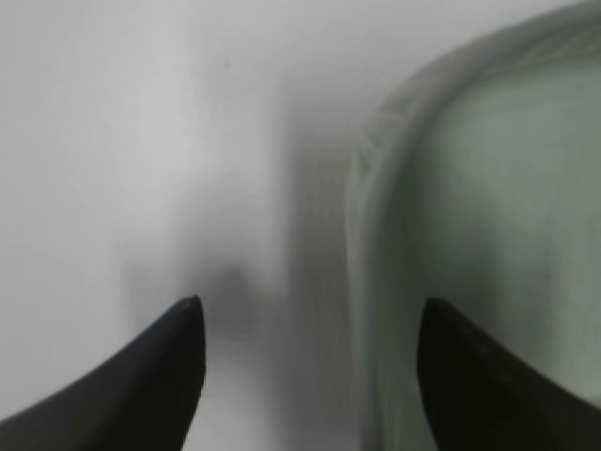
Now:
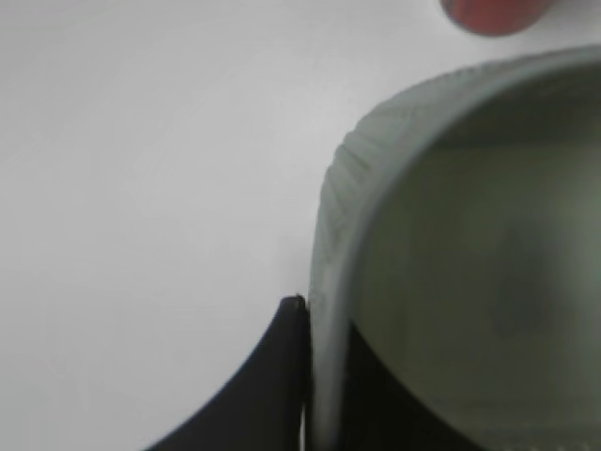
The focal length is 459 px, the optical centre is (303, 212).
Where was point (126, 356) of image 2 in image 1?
out of view
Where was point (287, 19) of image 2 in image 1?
out of view
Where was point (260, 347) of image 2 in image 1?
on the gripper
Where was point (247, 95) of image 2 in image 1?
out of view
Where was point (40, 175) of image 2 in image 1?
out of view
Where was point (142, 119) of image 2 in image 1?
out of view
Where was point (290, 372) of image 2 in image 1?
on the gripper
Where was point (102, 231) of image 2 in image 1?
out of view
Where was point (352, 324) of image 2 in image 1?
on the gripper
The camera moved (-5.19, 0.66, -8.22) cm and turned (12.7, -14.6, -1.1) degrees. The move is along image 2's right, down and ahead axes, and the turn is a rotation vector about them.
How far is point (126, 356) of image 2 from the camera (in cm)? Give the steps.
Same point in image 1: out of view, so can't triangulate
Depth ≈ 26.9 cm
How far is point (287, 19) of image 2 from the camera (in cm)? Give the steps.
Same point in image 1: out of view, so can't triangulate
Depth ≈ 24.2 cm
